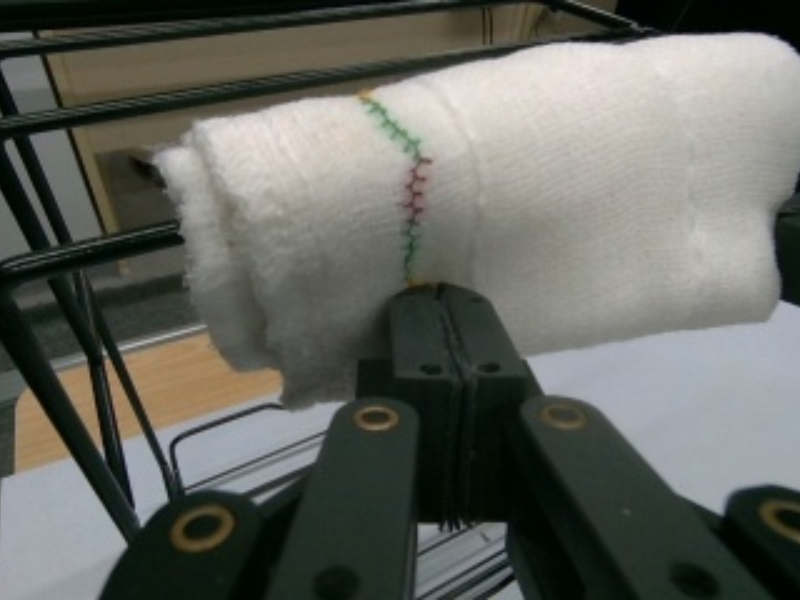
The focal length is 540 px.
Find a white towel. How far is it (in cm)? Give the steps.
Location: (563, 176)
Endpoints: (472, 63), (527, 353)
Size in the image = √((527 - 472)² + (353 - 63)²) = 295 px
Actual size ≈ 5.9 cm
Depth = focal length · actual size / size in the image = 540 · 5.9 / 295 = 10.8 cm
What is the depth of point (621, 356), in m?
0.438
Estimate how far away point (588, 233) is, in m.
0.117
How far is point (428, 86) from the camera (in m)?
0.100
